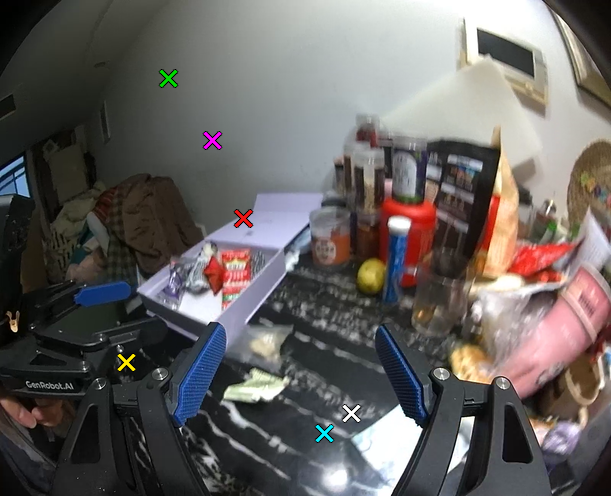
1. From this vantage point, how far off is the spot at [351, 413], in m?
0.229
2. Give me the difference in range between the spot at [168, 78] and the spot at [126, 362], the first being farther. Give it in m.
0.413
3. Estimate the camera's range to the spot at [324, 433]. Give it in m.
0.211
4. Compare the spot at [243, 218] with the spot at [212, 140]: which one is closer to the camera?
spot at [243, 218]
